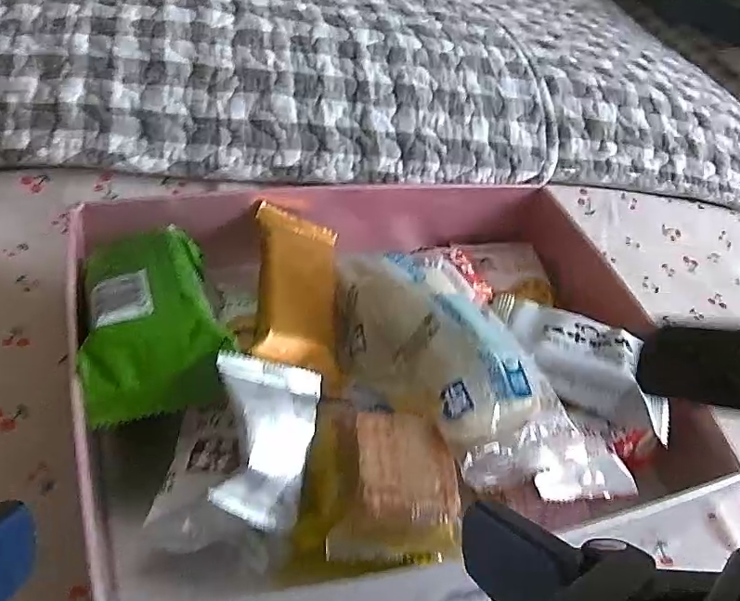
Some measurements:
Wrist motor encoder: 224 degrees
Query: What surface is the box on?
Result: It rests on a pale cloth printed with small red cherries.
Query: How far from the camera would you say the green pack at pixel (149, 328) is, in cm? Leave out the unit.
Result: 22.3
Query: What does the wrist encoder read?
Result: The wrist motor encoder reads 224 degrees.
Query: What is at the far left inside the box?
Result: It is a bright green wrapped packet with a pale label on it.
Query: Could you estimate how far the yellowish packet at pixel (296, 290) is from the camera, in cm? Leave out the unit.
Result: 28.1
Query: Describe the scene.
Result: An open pink box holds an assortment of small wrapped packets in green, gold, silver, white and other colours. It sits on a cherry-print cloth, with a grey and white checked quilted fabric behind it. Dark parts of a gripper show at the edges of the view.
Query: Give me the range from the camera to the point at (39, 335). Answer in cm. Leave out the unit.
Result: 28.6
